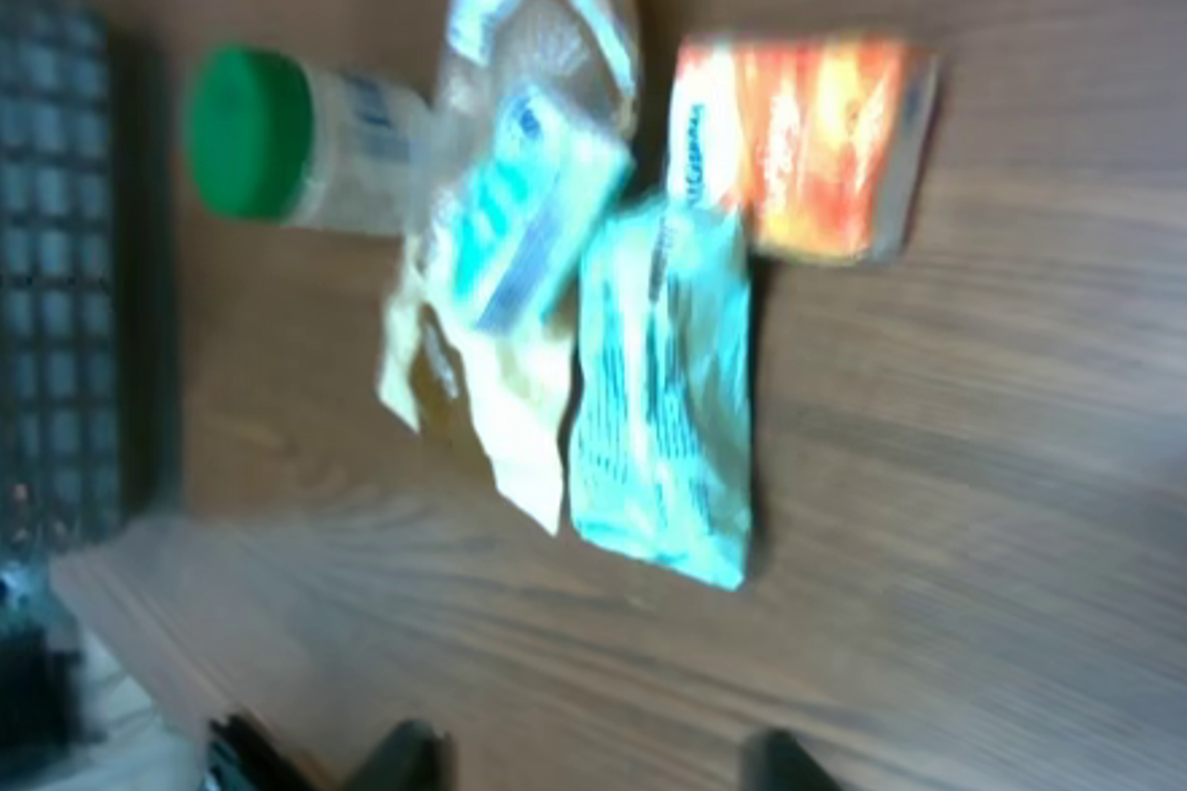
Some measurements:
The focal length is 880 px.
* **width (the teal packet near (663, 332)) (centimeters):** 5
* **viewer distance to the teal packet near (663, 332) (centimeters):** 26
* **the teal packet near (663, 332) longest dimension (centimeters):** 12
